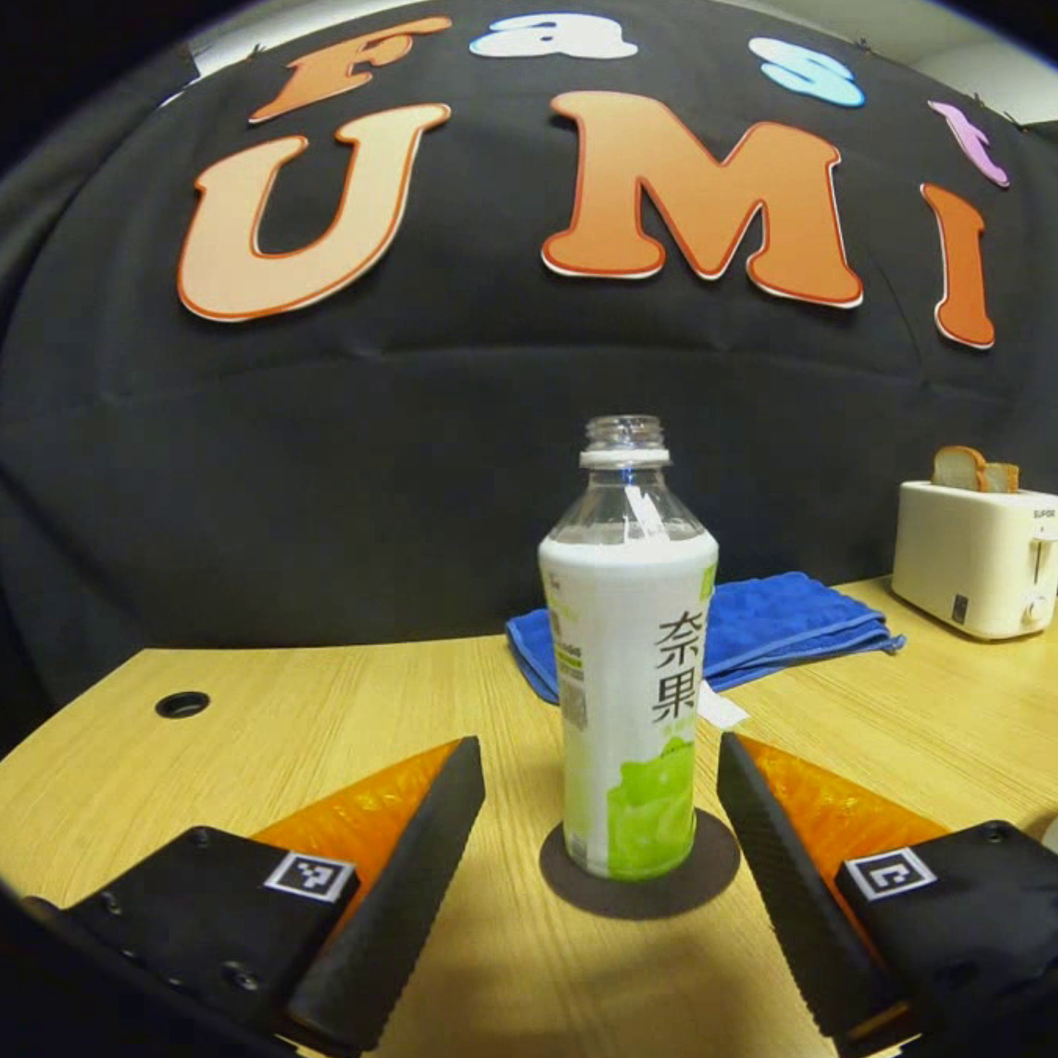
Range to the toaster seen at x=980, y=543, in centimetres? 39.5 cm
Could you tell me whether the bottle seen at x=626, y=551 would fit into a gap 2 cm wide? no
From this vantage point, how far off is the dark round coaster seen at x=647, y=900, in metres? 0.165 m
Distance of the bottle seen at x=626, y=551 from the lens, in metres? 0.147 m
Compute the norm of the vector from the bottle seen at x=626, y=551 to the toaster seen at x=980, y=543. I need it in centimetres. 45.5 cm
